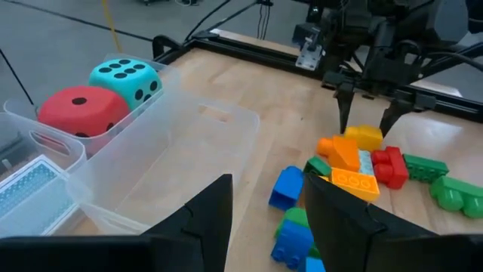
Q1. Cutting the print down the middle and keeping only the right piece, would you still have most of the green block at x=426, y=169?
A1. yes

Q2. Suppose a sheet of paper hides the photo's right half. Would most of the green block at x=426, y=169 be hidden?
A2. yes

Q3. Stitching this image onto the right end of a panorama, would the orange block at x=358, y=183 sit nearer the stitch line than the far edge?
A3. no

